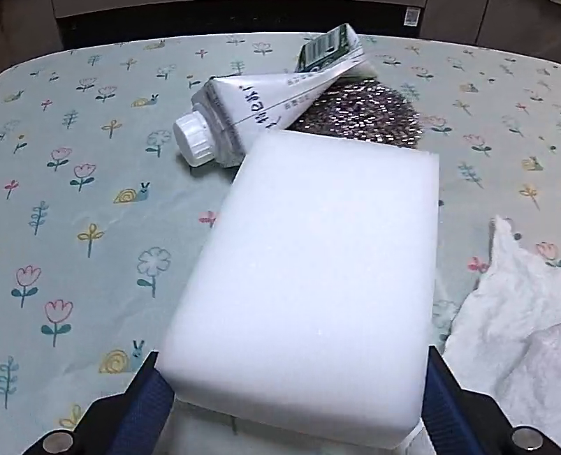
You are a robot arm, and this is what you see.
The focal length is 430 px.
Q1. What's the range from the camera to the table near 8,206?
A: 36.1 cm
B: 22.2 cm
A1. B

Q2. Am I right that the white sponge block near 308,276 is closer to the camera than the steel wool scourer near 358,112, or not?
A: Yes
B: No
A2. A

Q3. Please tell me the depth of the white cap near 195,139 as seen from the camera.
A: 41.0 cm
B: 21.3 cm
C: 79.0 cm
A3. B

